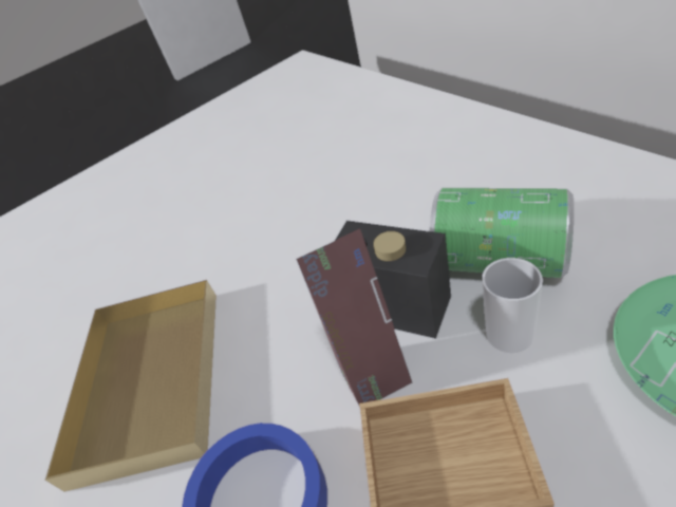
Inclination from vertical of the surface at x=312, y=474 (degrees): 89°
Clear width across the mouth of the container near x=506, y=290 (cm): 4 centimetres
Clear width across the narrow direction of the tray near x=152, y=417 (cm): 11 centimetres
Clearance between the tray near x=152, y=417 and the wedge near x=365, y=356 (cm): 11 centimetres
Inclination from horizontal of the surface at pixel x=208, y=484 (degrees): 90°
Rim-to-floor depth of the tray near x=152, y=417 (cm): 2 centimetres
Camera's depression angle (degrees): 43°
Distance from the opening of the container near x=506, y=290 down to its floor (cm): 6 centimetres
